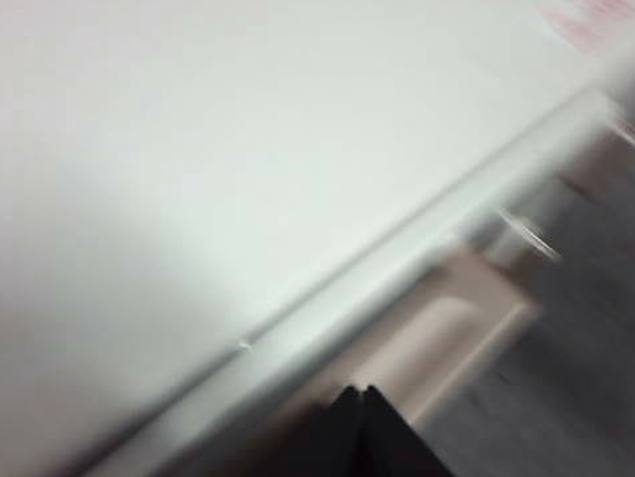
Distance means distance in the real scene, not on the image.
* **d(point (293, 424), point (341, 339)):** 2 centimetres
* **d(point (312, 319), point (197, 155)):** 5 centimetres
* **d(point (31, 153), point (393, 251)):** 9 centimetres
